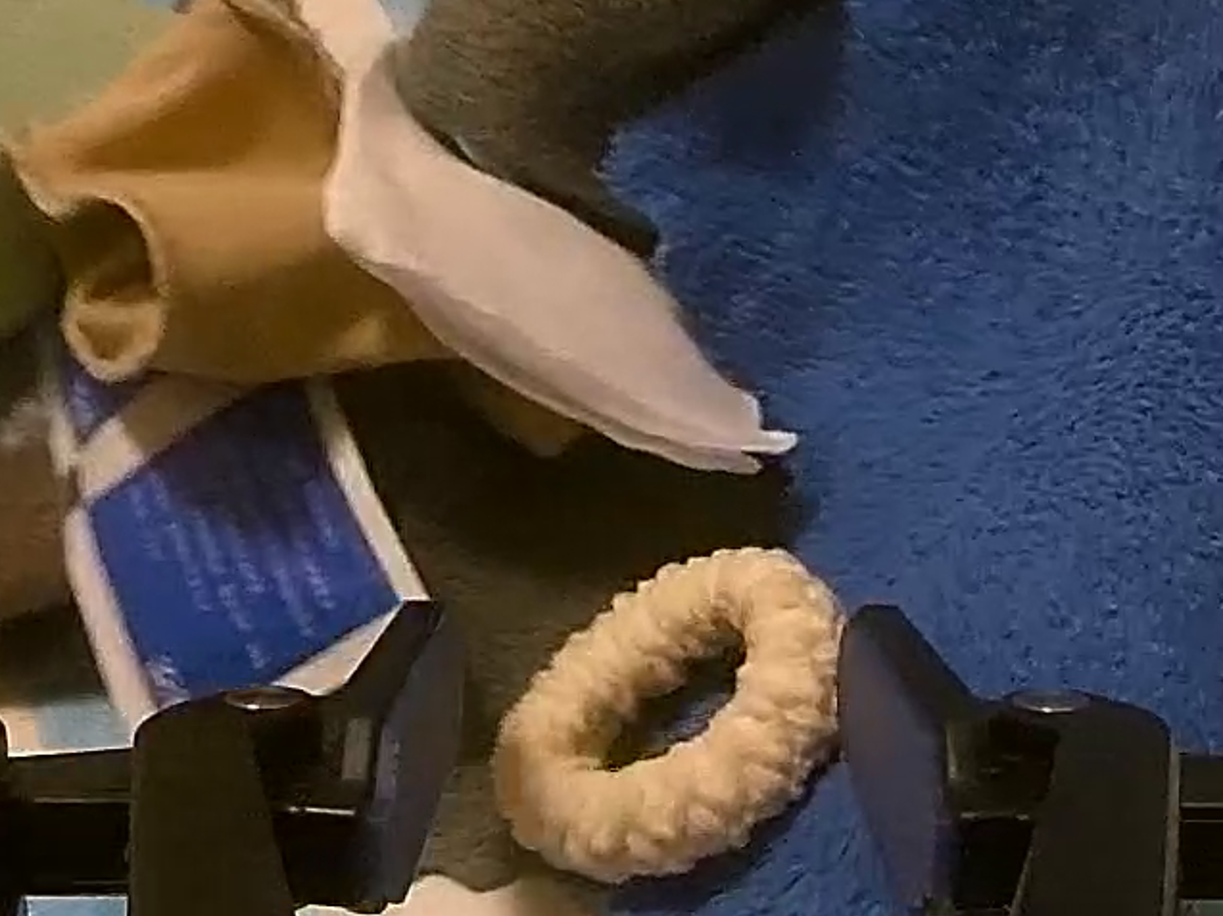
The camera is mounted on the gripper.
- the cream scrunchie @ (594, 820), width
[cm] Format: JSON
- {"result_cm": 5.0}
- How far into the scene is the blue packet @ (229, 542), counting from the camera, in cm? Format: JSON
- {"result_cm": 18.8}
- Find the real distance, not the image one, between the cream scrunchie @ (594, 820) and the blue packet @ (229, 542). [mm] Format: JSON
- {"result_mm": 63}
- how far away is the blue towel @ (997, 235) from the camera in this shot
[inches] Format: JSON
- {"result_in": 7.0}
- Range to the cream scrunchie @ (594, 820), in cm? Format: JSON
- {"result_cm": 16.5}
